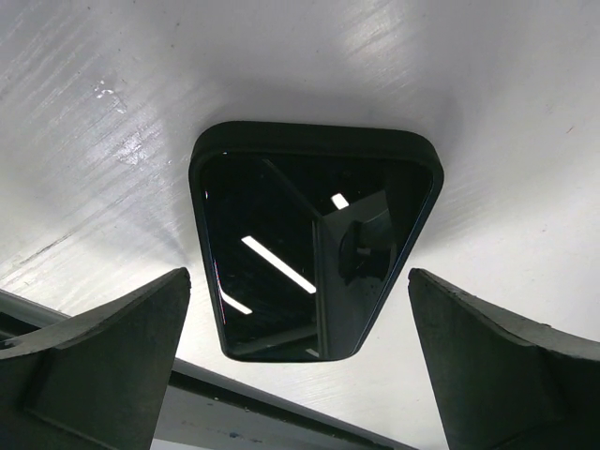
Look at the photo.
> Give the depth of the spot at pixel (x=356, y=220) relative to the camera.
From where the picture was taken, the spot at pixel (x=356, y=220) is about 0.122 metres away.
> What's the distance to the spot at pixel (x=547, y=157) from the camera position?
The spot at pixel (x=547, y=157) lies at roughly 0.114 metres from the camera.
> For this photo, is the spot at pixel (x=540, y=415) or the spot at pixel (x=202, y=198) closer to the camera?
Between the spot at pixel (x=540, y=415) and the spot at pixel (x=202, y=198), the one closer to the camera is the spot at pixel (x=540, y=415).
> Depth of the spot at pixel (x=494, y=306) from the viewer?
The range from the camera to the spot at pixel (x=494, y=306) is 0.098 metres.
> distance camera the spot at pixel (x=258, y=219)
The z-distance from the camera to the spot at pixel (x=258, y=219) is 0.120 metres.
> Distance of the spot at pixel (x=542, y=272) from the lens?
The camera sees the spot at pixel (x=542, y=272) at a depth of 0.167 metres.
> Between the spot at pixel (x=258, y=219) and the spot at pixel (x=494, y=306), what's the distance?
Straight-line distance, the spot at pixel (x=258, y=219) to the spot at pixel (x=494, y=306): 0.073 metres.
